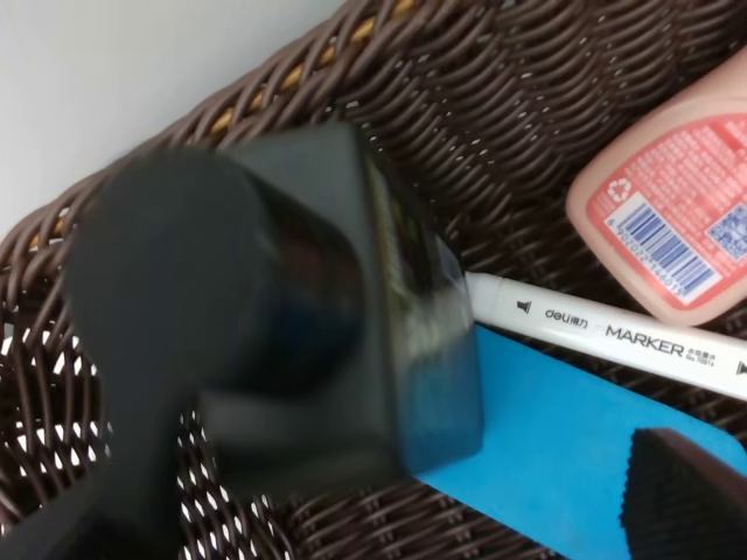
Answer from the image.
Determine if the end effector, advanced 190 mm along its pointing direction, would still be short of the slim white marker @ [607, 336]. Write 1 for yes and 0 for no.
0
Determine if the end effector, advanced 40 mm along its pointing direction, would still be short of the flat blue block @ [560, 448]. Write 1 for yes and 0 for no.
1
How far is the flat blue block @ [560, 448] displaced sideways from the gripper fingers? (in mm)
49 mm to the right
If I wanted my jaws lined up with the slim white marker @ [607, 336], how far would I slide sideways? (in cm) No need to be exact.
6 cm to the right
